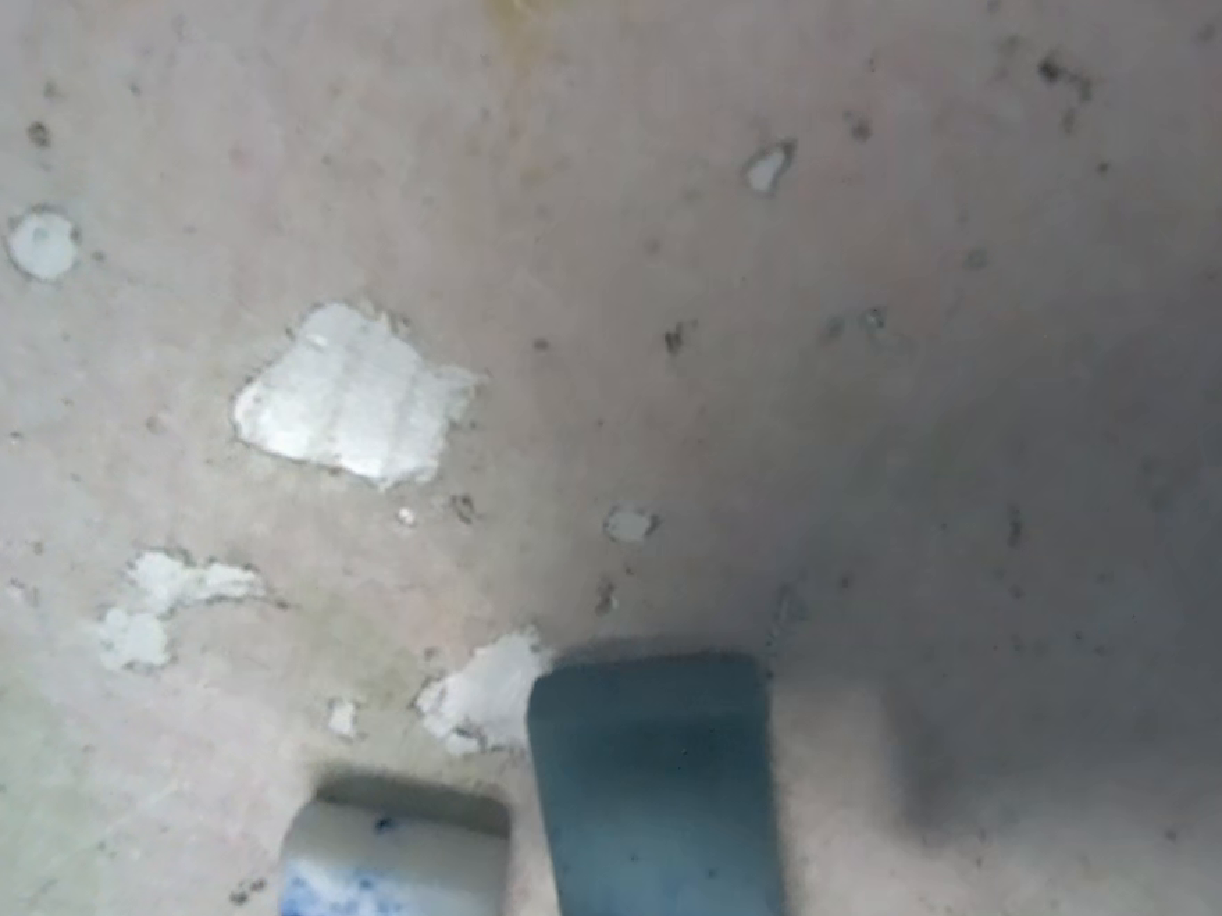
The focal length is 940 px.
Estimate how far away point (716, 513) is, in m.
0.10
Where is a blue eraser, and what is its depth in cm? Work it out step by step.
Location: (652, 730)
Endpoints: (551, 861), (778, 841)
Span in pixels = √((778 - 551)² + (861 - 841)²) = 228 px
Real span ≈ 2.5 cm
Distance from the camera = focal length × real span / span in pixels = 940 × 2.5 / 228 = 10.3 cm
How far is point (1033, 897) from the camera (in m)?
0.11
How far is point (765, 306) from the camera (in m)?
0.09
